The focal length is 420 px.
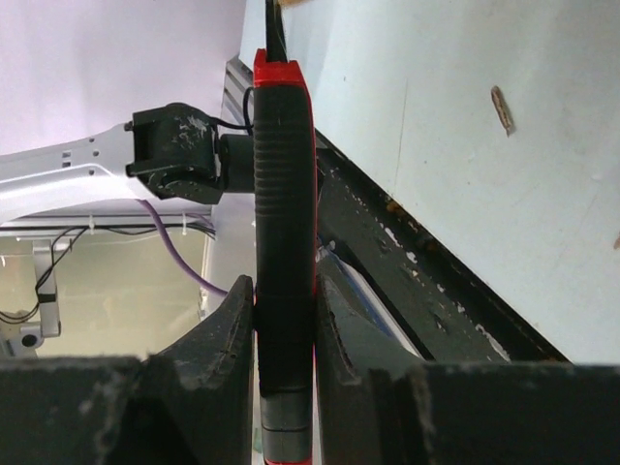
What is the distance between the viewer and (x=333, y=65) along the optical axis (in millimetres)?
357

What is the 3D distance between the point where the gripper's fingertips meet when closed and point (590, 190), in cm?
12.7

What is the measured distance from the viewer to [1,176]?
374 mm

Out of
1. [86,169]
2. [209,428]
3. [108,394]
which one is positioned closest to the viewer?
[108,394]

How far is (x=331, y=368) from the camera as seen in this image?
0.287ft

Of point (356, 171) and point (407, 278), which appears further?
point (356, 171)

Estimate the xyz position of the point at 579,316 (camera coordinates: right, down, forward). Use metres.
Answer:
(0.110, 0.034, 0.175)

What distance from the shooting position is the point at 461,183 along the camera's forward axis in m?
0.23

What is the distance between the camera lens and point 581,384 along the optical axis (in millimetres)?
34

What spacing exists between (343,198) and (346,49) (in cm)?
12.0

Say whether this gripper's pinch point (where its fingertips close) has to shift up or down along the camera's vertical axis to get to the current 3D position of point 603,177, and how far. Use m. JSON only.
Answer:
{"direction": "up", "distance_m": 0.039}

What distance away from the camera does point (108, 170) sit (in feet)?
1.22

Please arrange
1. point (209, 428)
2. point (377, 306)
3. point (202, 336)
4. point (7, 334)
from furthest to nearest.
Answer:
point (7, 334), point (377, 306), point (202, 336), point (209, 428)

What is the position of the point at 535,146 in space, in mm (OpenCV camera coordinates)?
(101, -38, 191)

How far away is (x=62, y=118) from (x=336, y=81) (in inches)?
19.61

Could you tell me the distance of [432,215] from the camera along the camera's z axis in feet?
0.83

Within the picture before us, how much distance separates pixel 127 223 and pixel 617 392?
30.98 inches

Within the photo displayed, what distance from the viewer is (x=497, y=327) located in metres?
0.21

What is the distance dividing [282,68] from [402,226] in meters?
0.20

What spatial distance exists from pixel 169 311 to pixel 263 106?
89.5 centimetres

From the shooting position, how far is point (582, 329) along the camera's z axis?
17.4 cm

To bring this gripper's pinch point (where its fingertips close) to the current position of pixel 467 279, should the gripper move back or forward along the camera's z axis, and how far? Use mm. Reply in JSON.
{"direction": "forward", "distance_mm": 85}

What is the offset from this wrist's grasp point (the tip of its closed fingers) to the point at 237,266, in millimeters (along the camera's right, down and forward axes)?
(-106, 36, 503)

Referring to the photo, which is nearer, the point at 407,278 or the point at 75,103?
the point at 407,278

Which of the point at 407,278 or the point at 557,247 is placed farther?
the point at 407,278

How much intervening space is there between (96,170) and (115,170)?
0.064 ft

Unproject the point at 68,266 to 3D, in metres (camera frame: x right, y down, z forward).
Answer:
(-0.455, 0.065, 0.758)
